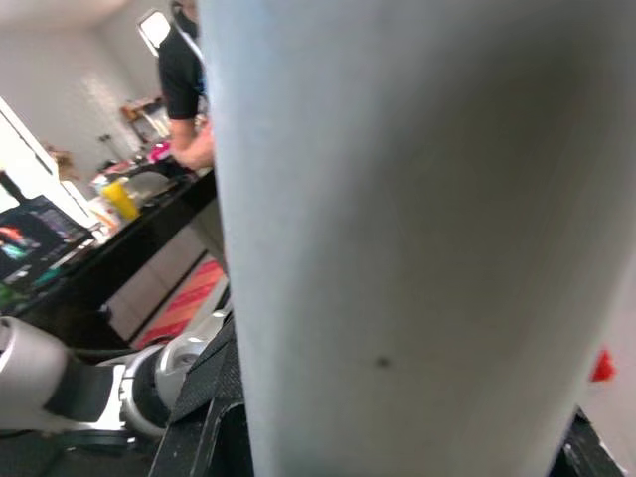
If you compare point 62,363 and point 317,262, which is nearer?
point 317,262

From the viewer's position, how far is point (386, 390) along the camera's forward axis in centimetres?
4.9

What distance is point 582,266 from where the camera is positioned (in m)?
0.04

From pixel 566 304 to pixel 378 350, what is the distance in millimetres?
22

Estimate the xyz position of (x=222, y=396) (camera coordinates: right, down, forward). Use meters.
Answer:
(-0.016, 0.026, 0.064)

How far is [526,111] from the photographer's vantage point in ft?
0.12

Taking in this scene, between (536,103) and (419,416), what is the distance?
3.8 cm

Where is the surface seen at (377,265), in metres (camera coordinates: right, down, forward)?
(0.006, 0.004, 0.043)

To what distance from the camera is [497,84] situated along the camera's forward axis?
0.04 meters

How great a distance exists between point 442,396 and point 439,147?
0.100 feet

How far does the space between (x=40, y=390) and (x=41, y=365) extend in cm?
1.6

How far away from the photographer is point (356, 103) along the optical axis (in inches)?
1.46

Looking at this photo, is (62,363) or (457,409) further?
(62,363)

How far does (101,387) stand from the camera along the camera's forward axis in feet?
0.97

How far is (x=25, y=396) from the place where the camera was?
0.839 feet

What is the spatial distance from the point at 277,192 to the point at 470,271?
2.2cm

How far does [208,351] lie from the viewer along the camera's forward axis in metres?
0.07

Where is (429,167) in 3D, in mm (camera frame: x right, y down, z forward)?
(10, -6, 39)

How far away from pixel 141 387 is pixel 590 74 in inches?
12.91

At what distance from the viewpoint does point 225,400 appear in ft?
0.21
